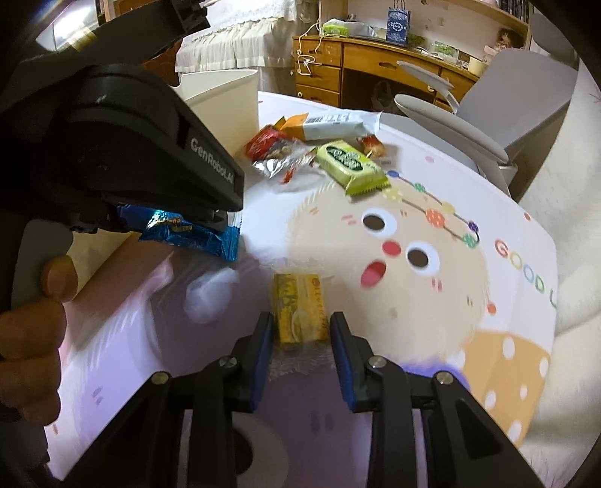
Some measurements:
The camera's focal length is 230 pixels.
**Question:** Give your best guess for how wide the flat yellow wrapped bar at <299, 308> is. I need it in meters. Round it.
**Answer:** 0.03 meters

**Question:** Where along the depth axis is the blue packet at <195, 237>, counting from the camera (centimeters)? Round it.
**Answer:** 14 centimeters

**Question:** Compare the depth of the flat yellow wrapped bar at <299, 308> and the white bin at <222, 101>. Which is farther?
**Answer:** the white bin

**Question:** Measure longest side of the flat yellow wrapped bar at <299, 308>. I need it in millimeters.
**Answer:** 42 millimeters

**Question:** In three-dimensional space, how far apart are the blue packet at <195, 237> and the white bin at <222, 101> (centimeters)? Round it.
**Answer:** 13 centimeters

